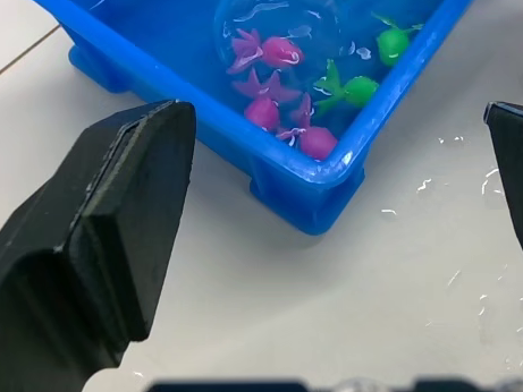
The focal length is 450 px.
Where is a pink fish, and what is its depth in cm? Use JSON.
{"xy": [277, 52], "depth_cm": 24.1}
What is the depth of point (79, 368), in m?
0.062
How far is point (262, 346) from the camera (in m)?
0.209
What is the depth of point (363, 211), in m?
0.239
